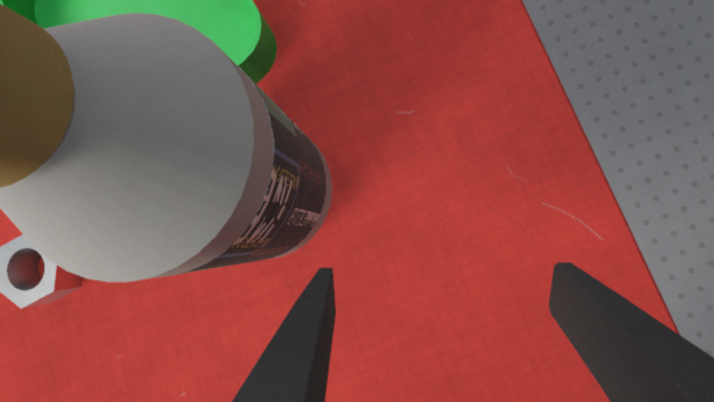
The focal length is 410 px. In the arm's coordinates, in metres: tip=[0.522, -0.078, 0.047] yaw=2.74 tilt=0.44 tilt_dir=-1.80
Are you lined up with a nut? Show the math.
Nut: at (27, 276)
Spot straight below the gripper: (428, 268)
Error right in the picture ≈ -0.199 m
Error up in the picture ≈ -0.001 m
Picture right, in the arm's axes = (cos(yaw), sin(yaw)) = (cos(2.74), sin(2.74)) = (-0.920, 0.391)
Picture up, in the arm's axes = (-sin(yaw), cos(yaw)) = (-0.391, -0.920)
Move = error right * picture right + error up * picture up = -0.199 * (-0.920, 0.391) + (-0.001) * (-0.391, -0.920) = (0.183, -0.077) m
Goal = tip + move = (0.522, -0.078) + (0.183, -0.077) = (0.705, -0.155) m
Distance to move = sqrt(0.183^2 + (-0.077)^2) = 0.199 m
Lined up (within 0.02 m)? 0.199 >= 0.02, so no
